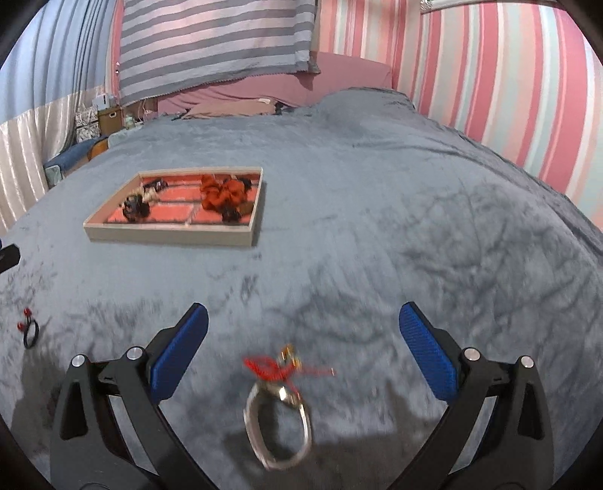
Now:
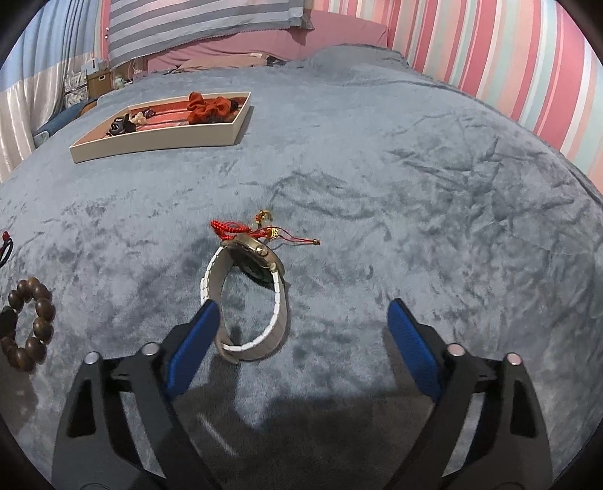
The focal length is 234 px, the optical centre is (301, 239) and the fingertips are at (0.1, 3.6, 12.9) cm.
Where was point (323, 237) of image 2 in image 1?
[339, 366]
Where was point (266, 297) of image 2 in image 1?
[295, 418]
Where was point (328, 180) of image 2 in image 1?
[344, 300]
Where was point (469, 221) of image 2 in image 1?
[470, 325]
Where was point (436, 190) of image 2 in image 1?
[443, 295]
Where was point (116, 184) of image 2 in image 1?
[140, 289]
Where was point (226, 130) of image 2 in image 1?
[244, 235]
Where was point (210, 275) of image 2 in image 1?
[250, 409]
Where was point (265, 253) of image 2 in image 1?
[296, 402]
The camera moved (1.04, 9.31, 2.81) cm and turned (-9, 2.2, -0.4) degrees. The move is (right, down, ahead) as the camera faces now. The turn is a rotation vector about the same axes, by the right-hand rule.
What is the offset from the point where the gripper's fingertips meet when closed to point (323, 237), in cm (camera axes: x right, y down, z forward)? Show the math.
Same point in image 1: (339, 366)
Lens distortion: too large to triangulate
Estimated depth: about 19.4 cm
Right of the camera = (x - centre x) * depth / focal length = (323 - 301) * 19.4 / 234 = 1.8 cm
Down from the camera = (y - centre y) * depth / focal length = (237 - 239) * 19.4 / 234 = -0.2 cm
From the fingertips = (right, down, depth) - fingertips = (1.8, -0.2, 19.4) - (0.1, 3.6, 12.9) = (1.7, -3.8, 6.5) cm
If I closed now, would that point be between the fingertips? no
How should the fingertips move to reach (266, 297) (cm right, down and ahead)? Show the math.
Same point in image 1: (295, 418)
Lens distortion: too large to triangulate
Estimated depth: about 15.5 cm
Right of the camera = (x - centre x) * depth / focal length = (266 - 301) * 15.5 / 234 = -2.3 cm
Down from the camera = (y - centre y) * depth / focal length = (297 - 239) * 15.5 / 234 = 3.8 cm
From the fingertips = (right, down, depth) - fingertips = (-2.3, 3.8, 15.5) - (0.1, 3.6, 12.9) = (-2.4, 0.2, 2.6) cm
If I closed now, would that point be between the fingertips? no
